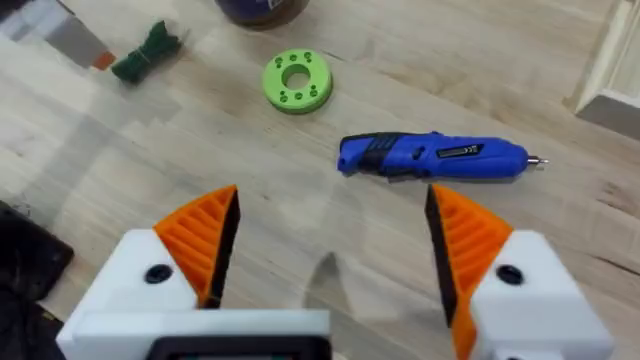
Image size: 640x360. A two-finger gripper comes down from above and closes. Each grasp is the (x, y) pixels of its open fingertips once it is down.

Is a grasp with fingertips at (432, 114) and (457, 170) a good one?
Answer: No

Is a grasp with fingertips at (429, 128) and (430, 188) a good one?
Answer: Yes

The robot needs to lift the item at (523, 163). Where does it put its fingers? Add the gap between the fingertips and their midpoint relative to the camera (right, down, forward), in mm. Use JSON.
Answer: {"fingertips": [[426, 128], [427, 188]], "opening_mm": 74, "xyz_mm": [118, -19, 424]}

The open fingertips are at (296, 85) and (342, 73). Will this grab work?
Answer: Yes

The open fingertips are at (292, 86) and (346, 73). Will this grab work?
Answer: Yes

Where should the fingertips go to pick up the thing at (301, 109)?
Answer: [[298, 86], [327, 109]]

